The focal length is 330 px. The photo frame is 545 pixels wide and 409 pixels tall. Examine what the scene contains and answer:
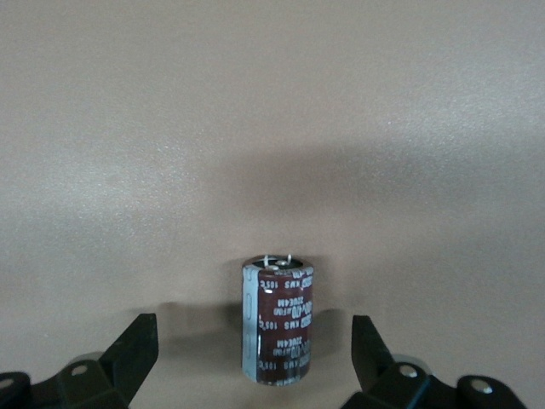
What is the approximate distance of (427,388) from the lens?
98mm

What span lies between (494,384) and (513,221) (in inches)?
3.55

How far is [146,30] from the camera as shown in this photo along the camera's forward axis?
14.7 centimetres

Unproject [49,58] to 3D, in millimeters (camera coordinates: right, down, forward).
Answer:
(-102, -68, 148)

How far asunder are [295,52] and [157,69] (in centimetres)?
6.3

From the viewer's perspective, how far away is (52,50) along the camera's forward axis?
0.15 metres

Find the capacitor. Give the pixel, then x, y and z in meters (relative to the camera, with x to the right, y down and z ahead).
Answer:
(279, 320), at (0.002, 0.044, 0.129)

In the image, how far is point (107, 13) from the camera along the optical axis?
0.15 m

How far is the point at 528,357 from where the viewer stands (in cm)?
16.1

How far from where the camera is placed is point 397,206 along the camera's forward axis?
0.507 ft

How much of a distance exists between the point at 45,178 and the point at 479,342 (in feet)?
0.73

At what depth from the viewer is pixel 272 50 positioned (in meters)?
0.15

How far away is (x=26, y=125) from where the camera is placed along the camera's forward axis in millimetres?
151

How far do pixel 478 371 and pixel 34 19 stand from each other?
26.6 centimetres

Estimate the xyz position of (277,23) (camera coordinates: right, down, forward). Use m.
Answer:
(0.001, -0.083, 0.147)
